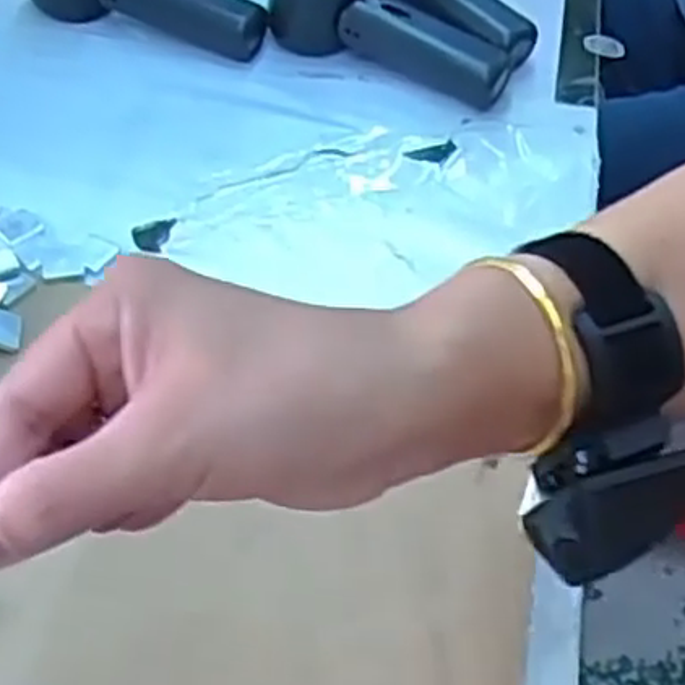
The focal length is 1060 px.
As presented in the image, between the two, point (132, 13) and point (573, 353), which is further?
point (132, 13)

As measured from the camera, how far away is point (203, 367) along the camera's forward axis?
0.277 meters

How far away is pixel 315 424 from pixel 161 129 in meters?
0.355

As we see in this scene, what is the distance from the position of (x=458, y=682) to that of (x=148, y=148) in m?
0.335

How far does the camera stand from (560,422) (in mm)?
327

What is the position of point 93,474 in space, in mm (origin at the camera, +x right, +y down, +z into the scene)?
(-63, 33, 269)

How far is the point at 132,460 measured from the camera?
0.270m

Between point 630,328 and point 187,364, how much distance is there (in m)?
0.135

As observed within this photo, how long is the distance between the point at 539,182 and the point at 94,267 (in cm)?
24.5

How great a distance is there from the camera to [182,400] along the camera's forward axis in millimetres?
273

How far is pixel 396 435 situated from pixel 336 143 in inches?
13.10

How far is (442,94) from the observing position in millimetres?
632

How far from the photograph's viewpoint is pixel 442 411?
0.990 ft

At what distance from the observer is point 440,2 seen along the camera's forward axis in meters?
0.644

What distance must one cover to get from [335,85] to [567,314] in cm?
36.0

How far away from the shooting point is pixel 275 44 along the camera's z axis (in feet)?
2.146

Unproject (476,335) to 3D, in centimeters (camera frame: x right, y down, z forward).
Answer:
(3.8, -0.2, 29.9)

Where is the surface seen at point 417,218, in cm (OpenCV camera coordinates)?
(4.0, -6.6, 55.7)

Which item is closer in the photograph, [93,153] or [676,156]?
[93,153]

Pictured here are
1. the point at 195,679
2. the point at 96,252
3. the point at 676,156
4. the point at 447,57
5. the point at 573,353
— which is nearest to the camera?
the point at 573,353

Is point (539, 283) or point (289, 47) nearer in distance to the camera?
point (539, 283)

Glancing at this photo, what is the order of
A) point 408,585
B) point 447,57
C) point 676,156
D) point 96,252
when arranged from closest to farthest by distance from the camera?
point 408,585 → point 96,252 → point 447,57 → point 676,156

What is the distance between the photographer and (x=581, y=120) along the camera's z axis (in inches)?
24.75
